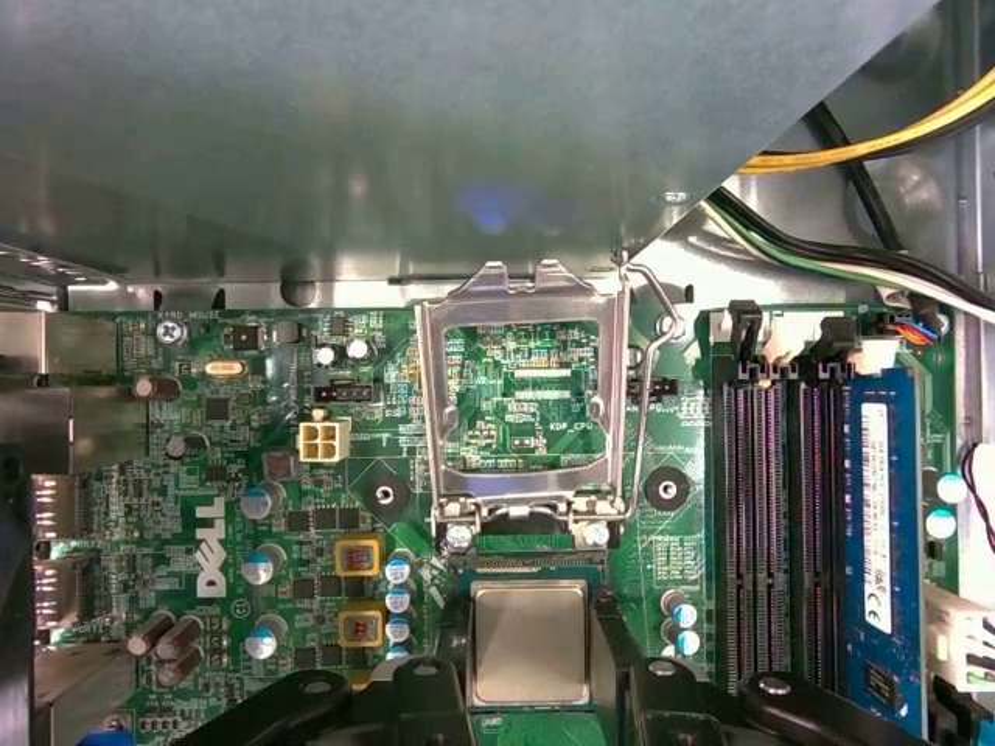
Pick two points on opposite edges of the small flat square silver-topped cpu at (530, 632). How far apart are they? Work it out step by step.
True size ≈ 3.1 cm
Edges: (530, 583), (530, 704)
Size in pixels = 704 − 583 = 121 px
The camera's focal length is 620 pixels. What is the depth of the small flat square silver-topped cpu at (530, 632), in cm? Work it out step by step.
Distance = focal length × true size / size in pixels = 620 × 3.1 / 121 = 15.9 cm
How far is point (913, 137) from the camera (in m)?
0.124
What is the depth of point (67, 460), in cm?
13.2
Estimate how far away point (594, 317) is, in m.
0.142
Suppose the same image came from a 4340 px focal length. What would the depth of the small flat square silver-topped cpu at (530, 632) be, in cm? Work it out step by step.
Distance = focal length × true size / size in pixels = 4340 × 3.1 / 121 = 111.2 cm
